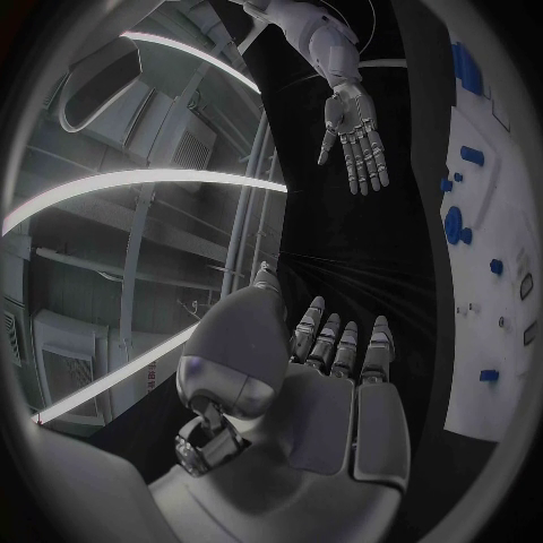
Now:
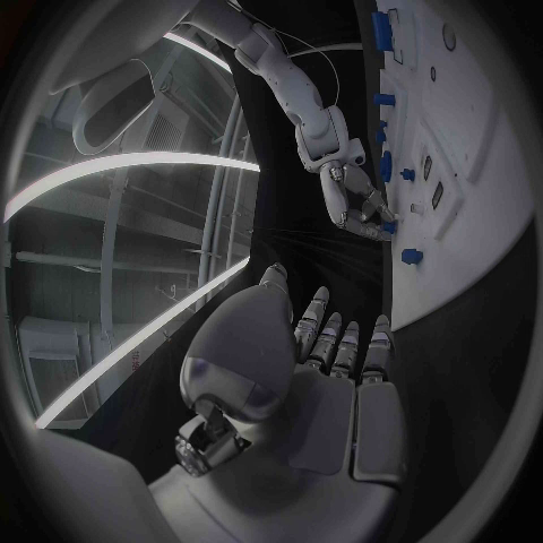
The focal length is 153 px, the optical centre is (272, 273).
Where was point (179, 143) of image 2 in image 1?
[206, 161]
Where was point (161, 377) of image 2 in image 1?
[177, 404]
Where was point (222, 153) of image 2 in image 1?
[248, 172]
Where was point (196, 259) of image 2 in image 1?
[219, 277]
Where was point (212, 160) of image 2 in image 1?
[238, 179]
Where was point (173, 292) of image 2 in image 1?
[195, 308]
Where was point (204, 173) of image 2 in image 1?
[230, 192]
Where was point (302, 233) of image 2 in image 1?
[332, 263]
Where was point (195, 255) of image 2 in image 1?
[218, 272]
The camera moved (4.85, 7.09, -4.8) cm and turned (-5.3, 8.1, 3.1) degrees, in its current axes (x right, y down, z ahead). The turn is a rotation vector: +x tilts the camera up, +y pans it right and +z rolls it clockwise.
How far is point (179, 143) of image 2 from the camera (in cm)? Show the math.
Same point in image 1: (206, 161)
Lens distortion: too large to triangulate
Depth by eye ≈ 178.0 cm
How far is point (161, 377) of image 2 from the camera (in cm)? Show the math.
Same point in image 1: (177, 404)
Lens distortion: too large to triangulate
Depth by eye ≈ 59.5 cm
